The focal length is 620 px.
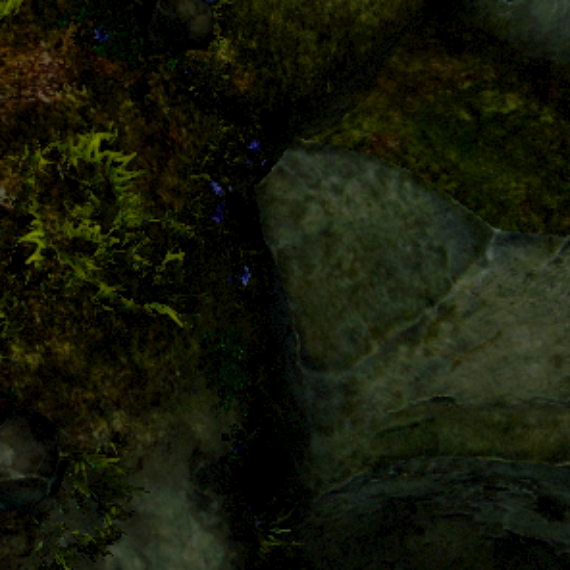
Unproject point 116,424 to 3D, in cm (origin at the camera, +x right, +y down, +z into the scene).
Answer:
(-132, 108, 472)

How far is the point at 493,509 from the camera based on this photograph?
713cm

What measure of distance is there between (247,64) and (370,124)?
52.6 inches

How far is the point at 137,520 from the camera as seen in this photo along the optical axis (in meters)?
4.99

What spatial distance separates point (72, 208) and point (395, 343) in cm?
280

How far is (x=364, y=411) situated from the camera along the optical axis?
568cm

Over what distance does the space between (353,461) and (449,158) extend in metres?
3.00

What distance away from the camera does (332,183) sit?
502 cm

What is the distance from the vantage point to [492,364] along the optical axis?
513cm

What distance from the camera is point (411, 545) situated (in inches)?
303

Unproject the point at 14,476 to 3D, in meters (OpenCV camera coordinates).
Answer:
(-1.66, 1.17, 3.69)

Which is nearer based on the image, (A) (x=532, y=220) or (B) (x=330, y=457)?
(A) (x=532, y=220)

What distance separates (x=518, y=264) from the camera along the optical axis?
452 centimetres

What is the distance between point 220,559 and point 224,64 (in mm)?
4554

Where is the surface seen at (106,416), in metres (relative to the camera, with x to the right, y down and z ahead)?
(-1.37, 1.00, 4.65)

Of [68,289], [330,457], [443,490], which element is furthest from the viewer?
[443,490]

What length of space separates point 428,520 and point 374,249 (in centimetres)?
403

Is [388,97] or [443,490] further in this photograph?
[443,490]

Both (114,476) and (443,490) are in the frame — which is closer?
(114,476)

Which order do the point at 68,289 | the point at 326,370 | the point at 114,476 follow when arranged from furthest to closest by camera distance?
the point at 326,370, the point at 114,476, the point at 68,289

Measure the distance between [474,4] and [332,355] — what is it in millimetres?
3541

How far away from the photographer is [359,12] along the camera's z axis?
595 cm

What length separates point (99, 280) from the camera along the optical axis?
4.21 meters
